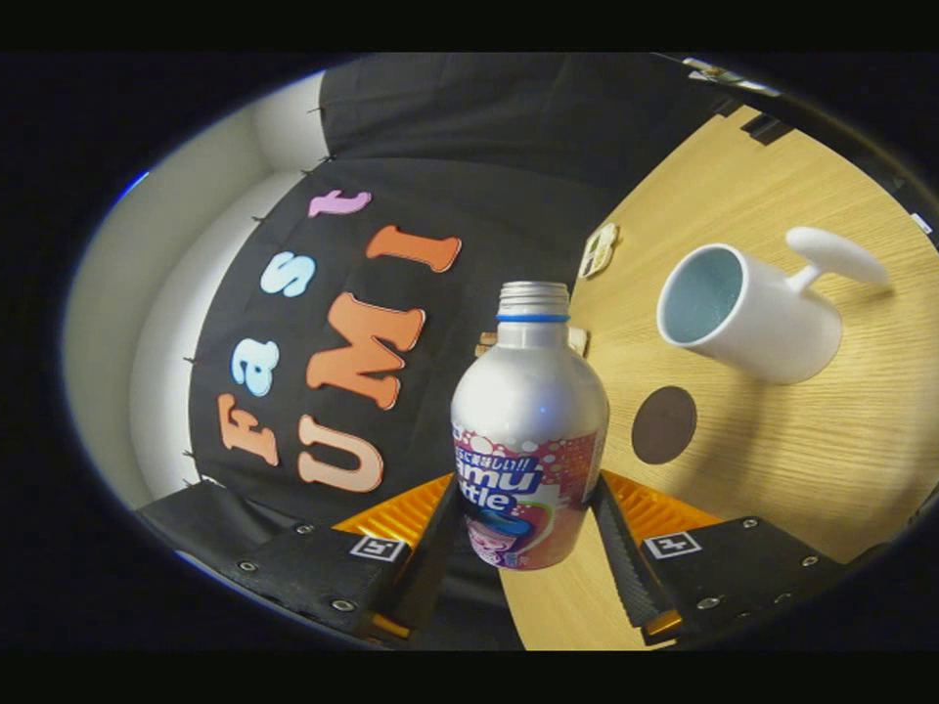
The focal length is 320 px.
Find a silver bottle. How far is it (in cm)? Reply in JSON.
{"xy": [528, 430], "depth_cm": 9.9}
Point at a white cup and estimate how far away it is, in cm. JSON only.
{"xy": [749, 311], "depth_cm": 10.9}
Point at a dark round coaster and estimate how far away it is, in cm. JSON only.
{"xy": [663, 424], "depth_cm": 25.5}
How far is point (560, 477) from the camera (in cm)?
10.4
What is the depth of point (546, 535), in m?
0.11
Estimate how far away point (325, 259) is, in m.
0.74
